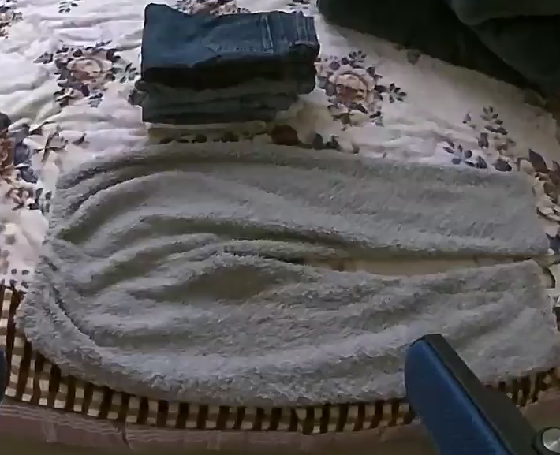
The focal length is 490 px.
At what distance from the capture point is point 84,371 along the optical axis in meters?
0.62

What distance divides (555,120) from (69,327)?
3.672 ft

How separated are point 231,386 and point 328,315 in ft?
0.60

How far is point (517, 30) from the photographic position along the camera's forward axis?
2.854 feet

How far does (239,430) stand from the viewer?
25.70 inches

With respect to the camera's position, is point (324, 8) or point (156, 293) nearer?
point (156, 293)

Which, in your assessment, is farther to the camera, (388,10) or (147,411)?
(388,10)

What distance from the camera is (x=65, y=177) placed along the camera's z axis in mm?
773

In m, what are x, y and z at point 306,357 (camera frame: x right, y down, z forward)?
(0.041, 0.186, 0.678)

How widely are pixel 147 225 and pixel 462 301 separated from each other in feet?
1.75

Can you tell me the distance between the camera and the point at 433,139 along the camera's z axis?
0.92m

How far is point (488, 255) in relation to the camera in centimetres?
81.0

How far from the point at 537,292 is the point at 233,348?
539mm

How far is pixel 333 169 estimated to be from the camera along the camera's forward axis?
85.1cm

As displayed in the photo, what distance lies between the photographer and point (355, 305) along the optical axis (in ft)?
2.42

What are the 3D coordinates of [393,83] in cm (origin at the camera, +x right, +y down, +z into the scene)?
(24.8, -29.9, 97.5)

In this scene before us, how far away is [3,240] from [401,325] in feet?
2.18

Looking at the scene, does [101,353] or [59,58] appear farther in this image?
[59,58]

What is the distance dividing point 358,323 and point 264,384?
17.4cm

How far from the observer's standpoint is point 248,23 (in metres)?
0.81

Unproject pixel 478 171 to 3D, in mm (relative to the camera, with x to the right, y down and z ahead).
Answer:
(393, -103, 890)
